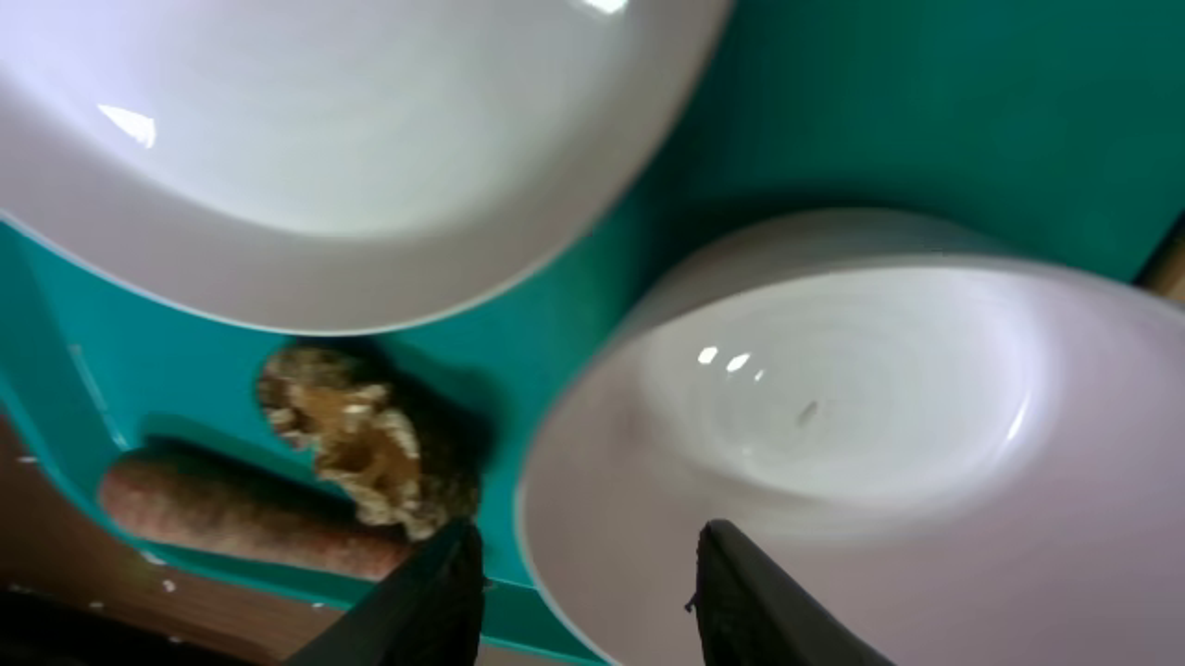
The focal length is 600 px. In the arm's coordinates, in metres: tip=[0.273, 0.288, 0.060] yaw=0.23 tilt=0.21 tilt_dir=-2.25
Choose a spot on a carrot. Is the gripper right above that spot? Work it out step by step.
Carrot: at (182, 498)
Where the gripper would land: (624, 370)
Offset right in the picture ≈ -0.134 m
Offset up in the picture ≈ -0.060 m
Picture right, in the arm's axes = (cos(yaw), sin(yaw)) = (cos(0.23), sin(0.23)) = (0.974, 0.228)
Picture up, in the arm's axes = (-sin(yaw), cos(yaw)) = (-0.228, 0.974)
Move = offset right × picture right + offset up × picture up = -0.134 × (0.974, 0.228) + (-0.060) × (-0.228, 0.974) = (-0.117, -0.089) m
Goal = tip + move = (0.273, 0.288) + (-0.117, -0.089) = (0.156, 0.199) m
Length of the move = √((-0.117)² + (-0.089)²) = 0.147 m
Lined up (within 0.02 m)? 0.147 ≥ 0.02, so no
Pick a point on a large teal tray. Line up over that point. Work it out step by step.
Large teal tray: at (982, 111)
Where the gripper would land: (624, 370)
Offset right in the picture ≈ 0.061 m
Offset up in the picture ≈ 0.057 m
Picture right, in the arm's axes = (cos(yaw), sin(yaw)) = (cos(0.23), sin(0.23)) = (0.974, 0.228)
Picture up, in the arm's axes = (-sin(yaw), cos(yaw)) = (-0.228, 0.974)
Move = offset right × picture right + offset up × picture up = 0.061 × (0.974, 0.228) + 0.057 × (-0.228, 0.974) = (0.046, 0.069) m
Goal = tip + move = (0.273, 0.288) + (0.046, 0.069) = (0.319, 0.357) m
Length of the move = √(0.046² + 0.069²) = 0.083 m
Lined up to begin with (within 0.02 m)? 0.083 ≥ 0.02, so no
